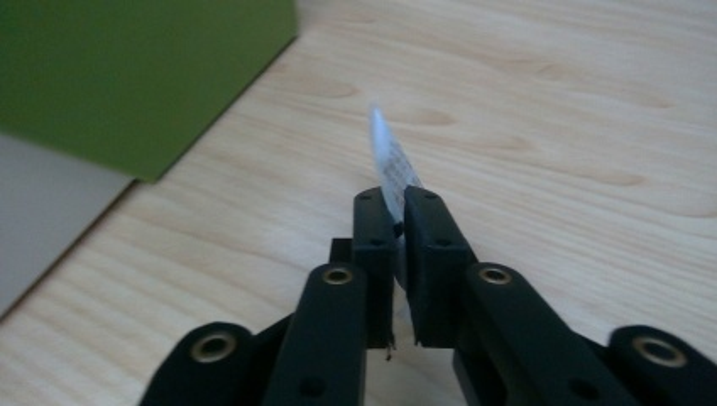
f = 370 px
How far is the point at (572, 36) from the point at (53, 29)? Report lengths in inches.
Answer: 9.8 inches
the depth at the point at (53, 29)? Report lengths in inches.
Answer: 3.9 inches
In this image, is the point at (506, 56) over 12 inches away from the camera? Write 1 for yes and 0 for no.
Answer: 0
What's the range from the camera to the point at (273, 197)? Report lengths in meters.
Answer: 0.150 meters
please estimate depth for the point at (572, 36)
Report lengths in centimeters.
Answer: 21.8 centimeters
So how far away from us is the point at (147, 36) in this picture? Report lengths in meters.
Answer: 0.123 meters
